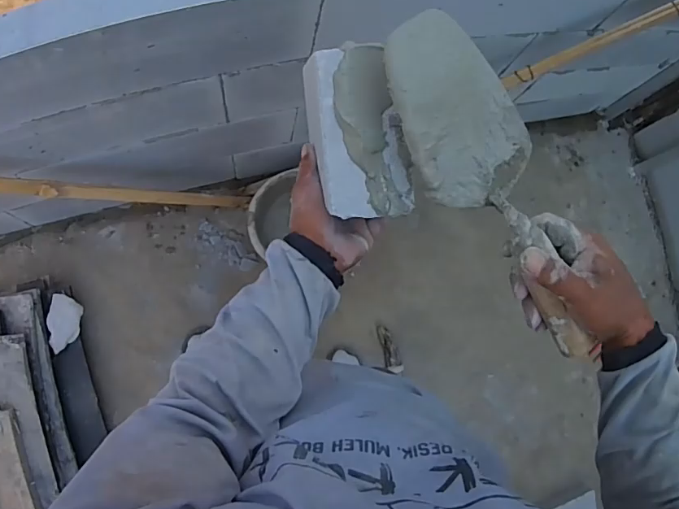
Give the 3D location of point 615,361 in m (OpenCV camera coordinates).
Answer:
(0.224, 0.092, 0.358)

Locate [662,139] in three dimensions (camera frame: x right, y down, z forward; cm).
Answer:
(115.2, -38.9, 148.2)

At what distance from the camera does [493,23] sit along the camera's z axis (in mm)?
787

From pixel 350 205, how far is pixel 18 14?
1.665 ft

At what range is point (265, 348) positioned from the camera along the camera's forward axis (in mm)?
400

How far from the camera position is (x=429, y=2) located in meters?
0.689

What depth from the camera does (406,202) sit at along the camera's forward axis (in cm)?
43.0

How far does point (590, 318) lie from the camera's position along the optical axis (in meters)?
0.340

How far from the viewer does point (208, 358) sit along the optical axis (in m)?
0.377

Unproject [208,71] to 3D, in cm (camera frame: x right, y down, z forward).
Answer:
(-21.0, -28.6, 73.7)

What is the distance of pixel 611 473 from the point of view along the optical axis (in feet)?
1.152

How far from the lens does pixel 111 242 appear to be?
1298 millimetres

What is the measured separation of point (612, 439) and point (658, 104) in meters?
1.601

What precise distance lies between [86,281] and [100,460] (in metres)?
1.189

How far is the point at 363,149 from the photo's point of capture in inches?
16.00
